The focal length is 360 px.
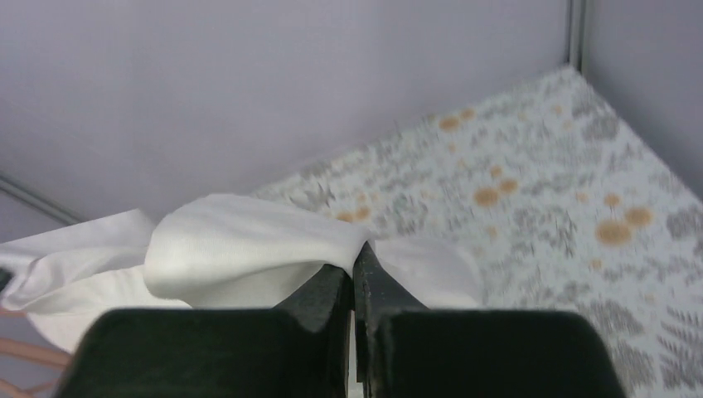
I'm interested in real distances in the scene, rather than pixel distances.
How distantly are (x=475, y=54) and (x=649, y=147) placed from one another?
0.324 meters

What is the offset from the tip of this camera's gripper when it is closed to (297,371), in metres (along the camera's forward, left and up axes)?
(-0.111, 0.005, 0.000)

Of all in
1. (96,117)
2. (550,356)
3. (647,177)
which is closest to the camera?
(550,356)

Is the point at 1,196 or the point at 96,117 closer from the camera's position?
the point at 96,117

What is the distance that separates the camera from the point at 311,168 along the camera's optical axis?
0.820m

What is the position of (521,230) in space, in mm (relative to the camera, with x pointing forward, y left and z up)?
(538, -251, -40)

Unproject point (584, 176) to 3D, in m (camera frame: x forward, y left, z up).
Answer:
(0.548, -0.353, 0.042)

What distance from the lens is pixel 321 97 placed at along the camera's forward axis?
0.712 meters

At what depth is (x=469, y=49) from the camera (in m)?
0.666

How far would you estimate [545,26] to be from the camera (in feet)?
2.119

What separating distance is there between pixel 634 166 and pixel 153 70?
0.802 meters

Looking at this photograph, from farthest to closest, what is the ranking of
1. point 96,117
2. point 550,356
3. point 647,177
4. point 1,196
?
1. point 1,196
2. point 96,117
3. point 647,177
4. point 550,356

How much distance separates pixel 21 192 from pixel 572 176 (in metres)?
1.126

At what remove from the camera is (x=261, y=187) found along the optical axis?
33.64 inches

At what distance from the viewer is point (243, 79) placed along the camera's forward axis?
66.6cm

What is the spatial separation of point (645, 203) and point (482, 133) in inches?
11.04

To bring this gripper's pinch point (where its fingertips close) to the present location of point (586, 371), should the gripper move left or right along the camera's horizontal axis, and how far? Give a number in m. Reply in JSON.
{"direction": "right", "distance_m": 0.020}

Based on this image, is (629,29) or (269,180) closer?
(629,29)

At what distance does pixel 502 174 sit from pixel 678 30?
279 mm

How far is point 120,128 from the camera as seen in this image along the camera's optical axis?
2.356 ft

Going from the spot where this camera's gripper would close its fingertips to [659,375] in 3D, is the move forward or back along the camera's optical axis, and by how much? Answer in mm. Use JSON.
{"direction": "forward", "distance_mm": 235}

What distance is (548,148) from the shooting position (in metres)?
0.601

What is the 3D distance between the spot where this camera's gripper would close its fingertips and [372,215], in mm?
523

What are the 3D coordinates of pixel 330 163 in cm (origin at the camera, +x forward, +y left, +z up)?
(80.4, 5.5, 8.8)

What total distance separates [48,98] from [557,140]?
91.7cm

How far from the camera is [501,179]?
603 mm
